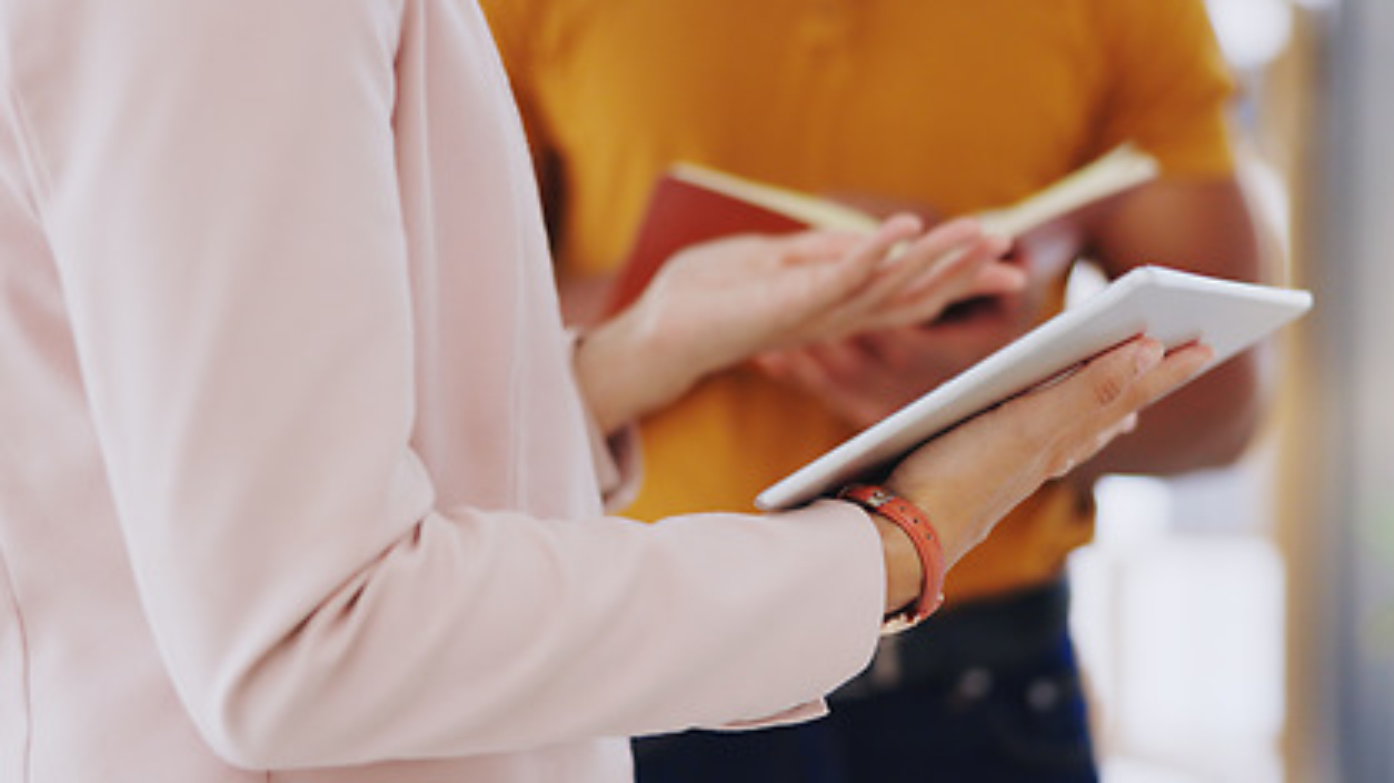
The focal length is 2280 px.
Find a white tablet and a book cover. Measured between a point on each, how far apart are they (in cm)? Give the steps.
White tablet: at (1052, 354), depth ≈ 83.1 cm
Book cover: at (792, 211), depth ≈ 111.4 cm
Gap across the image ≈ 14.0 cm
Depth gap = 111.4 - 83.1 = 28.3 cm
Distance = √(gap across the image² + depth gap²) = √(14.0² + 28.3²) = 31.6 cm
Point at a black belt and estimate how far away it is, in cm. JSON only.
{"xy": [968, 641], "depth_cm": 122.1}
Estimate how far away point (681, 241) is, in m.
1.125
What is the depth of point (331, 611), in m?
0.724
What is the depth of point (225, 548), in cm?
71.3
